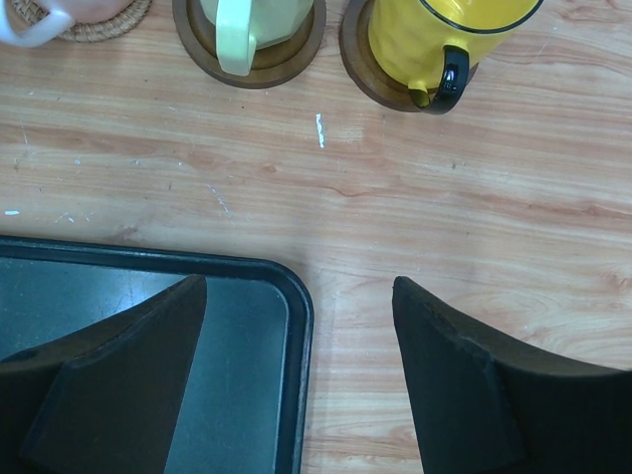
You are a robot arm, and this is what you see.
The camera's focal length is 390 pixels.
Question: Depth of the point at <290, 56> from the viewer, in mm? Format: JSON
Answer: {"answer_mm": 280}

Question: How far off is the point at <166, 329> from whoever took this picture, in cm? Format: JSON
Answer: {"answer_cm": 11.0}

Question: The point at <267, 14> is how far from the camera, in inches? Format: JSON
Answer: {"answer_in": 8.5}

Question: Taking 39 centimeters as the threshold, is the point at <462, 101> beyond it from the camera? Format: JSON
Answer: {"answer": false}

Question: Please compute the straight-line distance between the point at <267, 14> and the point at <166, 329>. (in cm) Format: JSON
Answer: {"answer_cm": 18.6}

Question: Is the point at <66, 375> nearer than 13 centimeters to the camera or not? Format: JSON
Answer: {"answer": true}

